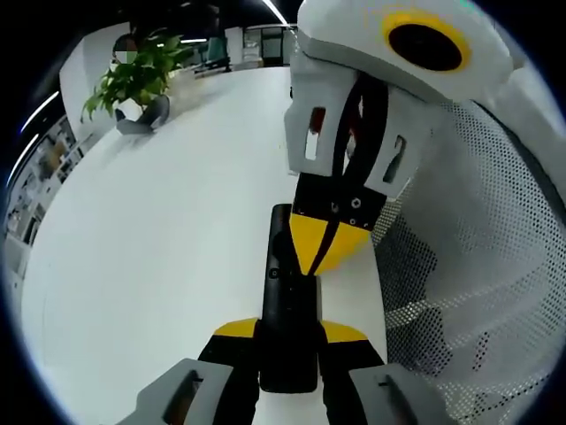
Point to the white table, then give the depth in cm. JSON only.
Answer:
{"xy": [159, 221], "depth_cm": 17.9}

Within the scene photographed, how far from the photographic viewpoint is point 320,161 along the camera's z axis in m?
0.09

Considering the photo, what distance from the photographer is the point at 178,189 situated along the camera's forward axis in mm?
209

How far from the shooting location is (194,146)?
0.27 m

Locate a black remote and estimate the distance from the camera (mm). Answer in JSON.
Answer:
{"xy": [281, 266], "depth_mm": 138}

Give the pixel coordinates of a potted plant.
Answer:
(133, 80)

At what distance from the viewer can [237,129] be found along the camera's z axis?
0.30 metres

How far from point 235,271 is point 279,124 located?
0.892 feet

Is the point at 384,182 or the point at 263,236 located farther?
the point at 263,236

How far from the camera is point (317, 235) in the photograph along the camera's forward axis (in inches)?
4.32

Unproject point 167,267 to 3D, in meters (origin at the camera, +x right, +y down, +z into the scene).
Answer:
(-0.120, 0.039, 0.148)

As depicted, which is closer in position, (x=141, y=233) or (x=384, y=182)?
(x=384, y=182)

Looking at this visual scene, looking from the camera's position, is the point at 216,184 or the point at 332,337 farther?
the point at 216,184

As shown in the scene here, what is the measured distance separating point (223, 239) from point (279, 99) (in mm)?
412

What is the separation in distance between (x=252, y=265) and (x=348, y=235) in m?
0.09

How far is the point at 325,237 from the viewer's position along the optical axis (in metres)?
0.11

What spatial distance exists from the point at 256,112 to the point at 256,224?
30.2 cm

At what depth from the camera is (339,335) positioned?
84mm

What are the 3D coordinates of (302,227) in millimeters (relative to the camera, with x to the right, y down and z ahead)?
(6, 0, 108)

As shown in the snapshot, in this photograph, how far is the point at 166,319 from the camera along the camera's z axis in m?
0.12
